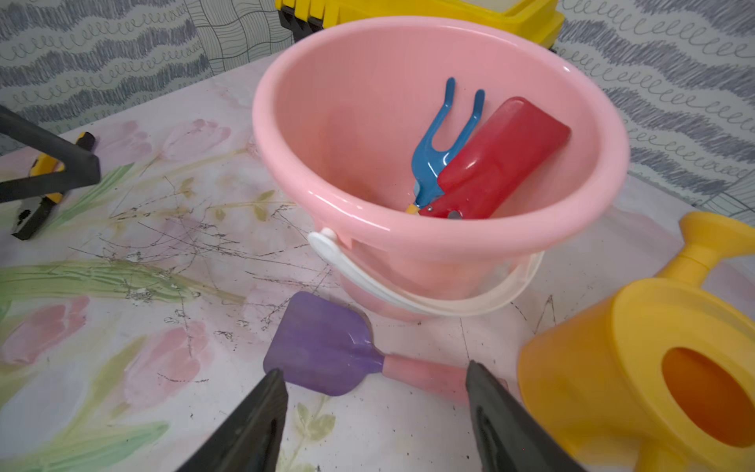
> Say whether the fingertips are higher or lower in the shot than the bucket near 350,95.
Lower.
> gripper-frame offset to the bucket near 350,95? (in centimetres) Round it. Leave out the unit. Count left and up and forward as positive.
[2, 8, 20]
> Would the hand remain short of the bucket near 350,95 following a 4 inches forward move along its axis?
Yes.
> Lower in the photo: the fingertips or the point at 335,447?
The point at 335,447.
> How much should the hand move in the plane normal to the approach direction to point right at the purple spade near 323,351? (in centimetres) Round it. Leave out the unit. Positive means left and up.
[5, -11]
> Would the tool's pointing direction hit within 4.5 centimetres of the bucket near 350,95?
No.
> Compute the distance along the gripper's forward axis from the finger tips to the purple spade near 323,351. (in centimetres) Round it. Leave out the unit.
11
